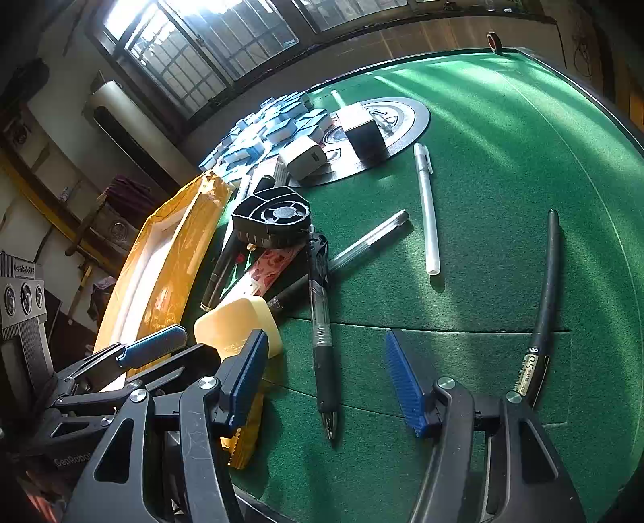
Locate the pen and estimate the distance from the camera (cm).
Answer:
(322, 334), 13.9 cm

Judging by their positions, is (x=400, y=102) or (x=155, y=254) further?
(x=155, y=254)

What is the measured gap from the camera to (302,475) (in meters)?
0.11

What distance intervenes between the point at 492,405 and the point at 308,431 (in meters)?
0.10

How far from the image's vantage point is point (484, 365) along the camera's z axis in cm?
9.7

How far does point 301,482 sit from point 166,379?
9.3cm

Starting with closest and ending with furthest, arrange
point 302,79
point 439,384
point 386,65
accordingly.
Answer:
point 439,384
point 386,65
point 302,79

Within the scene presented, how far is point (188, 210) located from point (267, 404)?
8.38 inches

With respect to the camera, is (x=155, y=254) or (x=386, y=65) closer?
(x=155, y=254)

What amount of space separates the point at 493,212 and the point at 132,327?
43.7 cm

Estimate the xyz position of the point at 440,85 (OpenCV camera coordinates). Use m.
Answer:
(0.184, -0.294, 0.273)

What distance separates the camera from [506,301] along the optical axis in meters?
0.11

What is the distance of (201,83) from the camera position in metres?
1.32

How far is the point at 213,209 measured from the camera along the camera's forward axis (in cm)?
26.8

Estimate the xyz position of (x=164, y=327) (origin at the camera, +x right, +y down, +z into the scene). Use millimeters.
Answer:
(-152, 53, 196)

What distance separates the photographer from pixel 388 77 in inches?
15.05

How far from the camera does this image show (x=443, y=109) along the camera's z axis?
0.753 ft

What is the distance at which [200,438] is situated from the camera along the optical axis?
5.0cm
